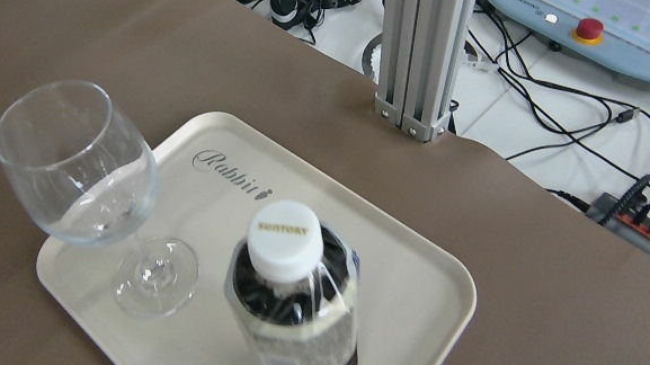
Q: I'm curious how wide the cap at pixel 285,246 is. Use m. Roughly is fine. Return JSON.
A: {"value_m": 0.04}
